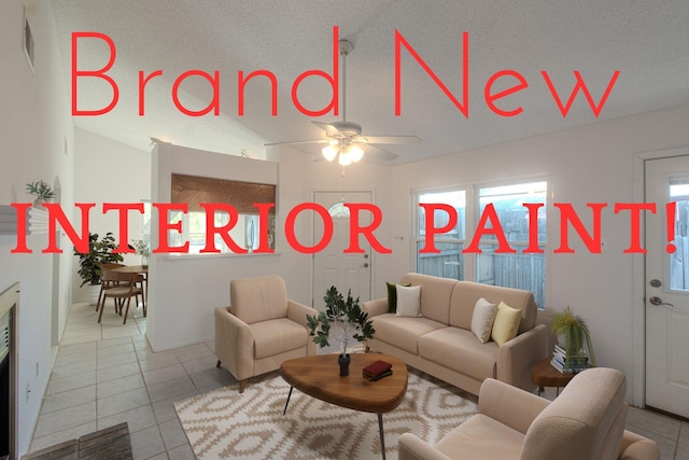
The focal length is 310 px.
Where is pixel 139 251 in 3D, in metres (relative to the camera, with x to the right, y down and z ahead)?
(-4.20, 0.44, 6.33)

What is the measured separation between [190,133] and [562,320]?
5.26 metres

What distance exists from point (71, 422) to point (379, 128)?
12.6 ft

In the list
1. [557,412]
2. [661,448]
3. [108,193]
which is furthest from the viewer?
[108,193]

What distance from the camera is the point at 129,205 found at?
6.03 meters

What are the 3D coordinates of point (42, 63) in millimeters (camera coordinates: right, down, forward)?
(-2384, -1317, 2439)

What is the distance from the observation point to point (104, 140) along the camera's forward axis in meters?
6.19

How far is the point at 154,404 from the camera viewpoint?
2.54 metres

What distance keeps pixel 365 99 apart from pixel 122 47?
7.77 ft

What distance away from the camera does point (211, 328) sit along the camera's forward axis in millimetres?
4039

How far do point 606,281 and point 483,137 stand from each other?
1866 millimetres

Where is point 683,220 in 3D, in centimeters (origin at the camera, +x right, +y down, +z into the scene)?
(274, -8, 250)

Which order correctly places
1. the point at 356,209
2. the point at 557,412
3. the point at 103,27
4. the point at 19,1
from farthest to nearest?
the point at 356,209 → the point at 103,27 → the point at 19,1 → the point at 557,412

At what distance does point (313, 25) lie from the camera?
2.24 meters

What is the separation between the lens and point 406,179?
4.75 m

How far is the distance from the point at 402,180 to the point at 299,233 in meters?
1.80

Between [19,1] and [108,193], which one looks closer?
[19,1]

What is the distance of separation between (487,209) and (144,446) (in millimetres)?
3964

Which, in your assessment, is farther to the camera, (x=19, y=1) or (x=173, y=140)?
(x=173, y=140)

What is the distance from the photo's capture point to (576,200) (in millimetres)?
3014

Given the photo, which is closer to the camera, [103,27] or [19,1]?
[19,1]

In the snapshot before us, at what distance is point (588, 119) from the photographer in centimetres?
283

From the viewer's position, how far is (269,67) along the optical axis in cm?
284
